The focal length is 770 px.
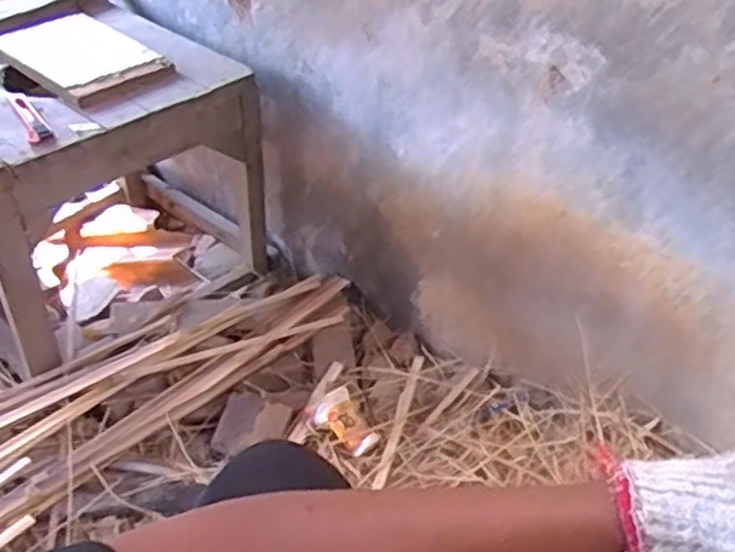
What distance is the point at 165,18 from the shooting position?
4.526 ft

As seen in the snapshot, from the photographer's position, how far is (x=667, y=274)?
90.9cm

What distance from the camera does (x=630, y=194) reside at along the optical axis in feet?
2.896

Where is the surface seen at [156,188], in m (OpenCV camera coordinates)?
(-0.449, -0.188, 1.642)

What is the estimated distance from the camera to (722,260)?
852mm

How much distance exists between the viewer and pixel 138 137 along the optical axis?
3.512ft

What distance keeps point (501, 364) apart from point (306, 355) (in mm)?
311

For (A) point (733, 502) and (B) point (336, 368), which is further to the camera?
(B) point (336, 368)

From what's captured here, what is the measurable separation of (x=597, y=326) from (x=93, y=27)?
3.235 ft

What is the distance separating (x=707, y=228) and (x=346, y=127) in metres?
0.546

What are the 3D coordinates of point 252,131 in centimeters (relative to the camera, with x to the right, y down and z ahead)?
(-17.9, -22.6, 119.4)

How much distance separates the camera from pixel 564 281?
1.036 metres

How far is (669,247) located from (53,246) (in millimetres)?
1221

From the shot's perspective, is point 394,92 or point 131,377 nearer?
point 394,92

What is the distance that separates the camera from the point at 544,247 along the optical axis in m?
1.028

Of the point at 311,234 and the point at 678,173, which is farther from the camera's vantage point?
the point at 311,234

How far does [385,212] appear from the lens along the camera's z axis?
1.223 m

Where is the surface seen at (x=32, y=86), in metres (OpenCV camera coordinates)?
(-0.527, -0.298, 1.204)

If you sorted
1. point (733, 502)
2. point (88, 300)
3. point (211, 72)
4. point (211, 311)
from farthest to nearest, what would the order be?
point (88, 300)
point (211, 311)
point (211, 72)
point (733, 502)

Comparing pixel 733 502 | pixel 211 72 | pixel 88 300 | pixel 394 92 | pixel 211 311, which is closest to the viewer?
pixel 733 502

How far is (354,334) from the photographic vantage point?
1.315 meters

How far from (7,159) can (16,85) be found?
0.269 metres

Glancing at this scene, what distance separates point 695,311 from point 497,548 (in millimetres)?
690
